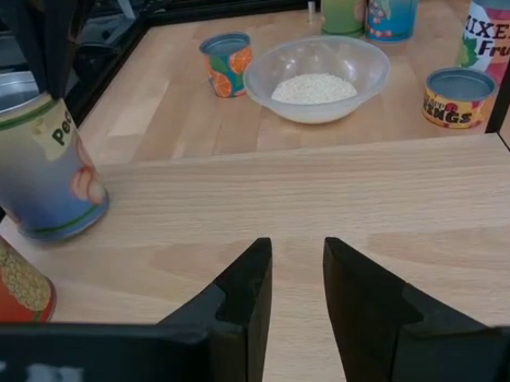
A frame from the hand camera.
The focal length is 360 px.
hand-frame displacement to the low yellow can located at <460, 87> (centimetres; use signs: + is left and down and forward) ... [-18.7, -3.0, 27.1]
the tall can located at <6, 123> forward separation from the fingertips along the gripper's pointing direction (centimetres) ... 10.1
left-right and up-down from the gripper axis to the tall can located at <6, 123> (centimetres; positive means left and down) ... [15.6, -2.2]
